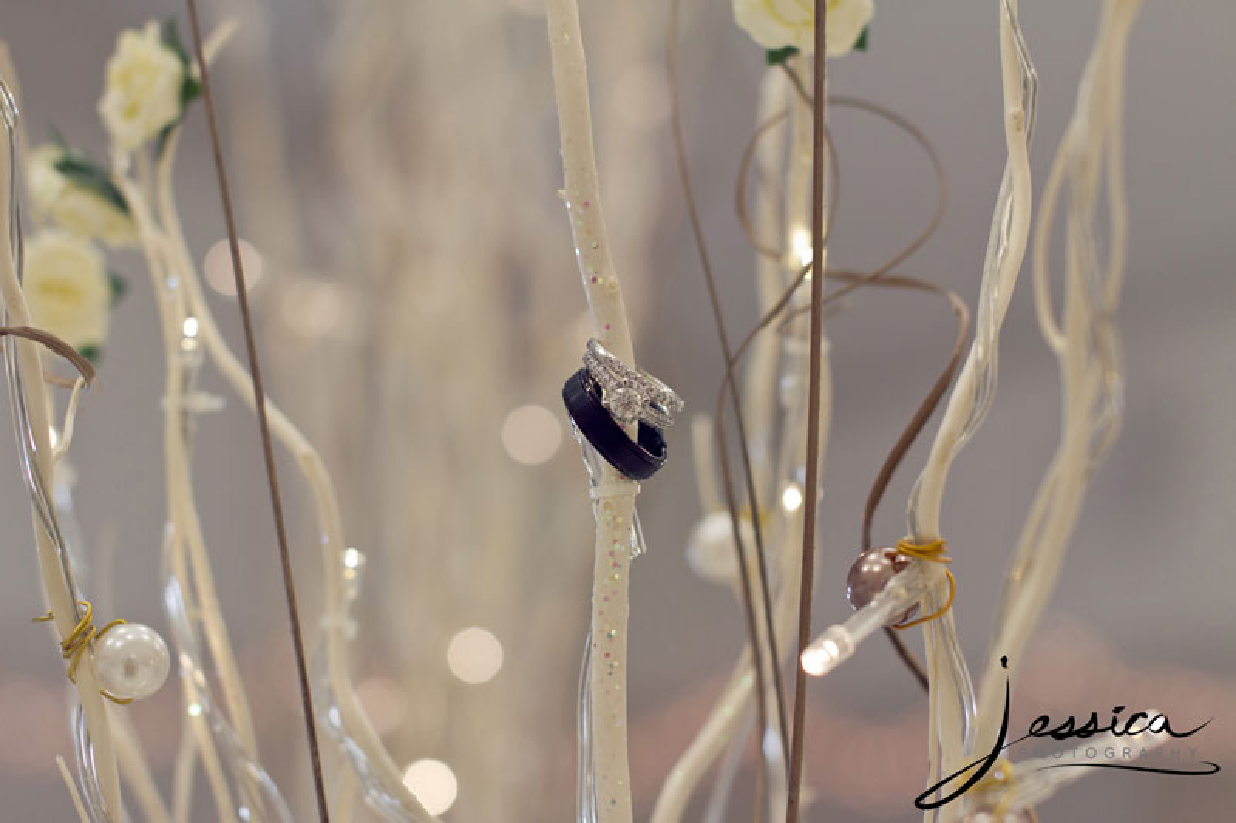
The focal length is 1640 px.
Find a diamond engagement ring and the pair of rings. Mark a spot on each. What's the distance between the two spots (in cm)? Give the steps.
Diamond engagement ring: pixel (631, 389), depth: about 29.8 cm
Pair of rings: pixel (620, 408), depth: about 29.6 cm
Offset across the image: about 0.4 cm
Depth offset = 29.8 - 29.6 = 0.2 cm
Straight-line distance = sqrt(offset across the image^2 + depth offset^2) = sqrt(0.4^2 + 0.2^2) = 0.4 cm
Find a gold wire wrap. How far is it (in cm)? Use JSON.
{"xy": [84, 643], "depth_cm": 30.6}
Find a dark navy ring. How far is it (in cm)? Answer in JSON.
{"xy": [612, 431], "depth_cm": 29.6}
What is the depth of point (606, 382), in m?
0.297
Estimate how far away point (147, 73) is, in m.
0.425
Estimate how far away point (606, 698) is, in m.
0.303
